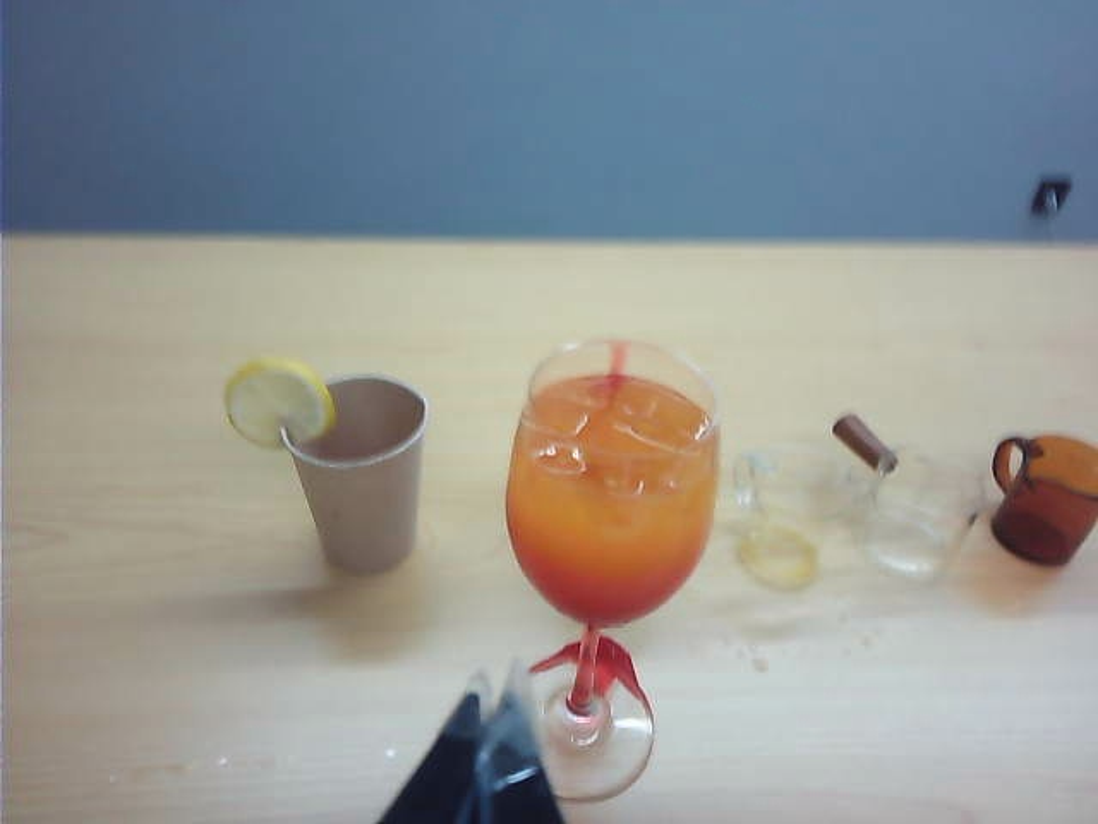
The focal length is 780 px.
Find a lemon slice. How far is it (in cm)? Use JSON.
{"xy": [271, 393], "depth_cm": 39.8}
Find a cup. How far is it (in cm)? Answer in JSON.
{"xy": [355, 471], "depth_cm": 38.7}
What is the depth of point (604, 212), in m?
1.960
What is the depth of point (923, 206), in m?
2.083
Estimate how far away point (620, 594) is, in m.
0.267
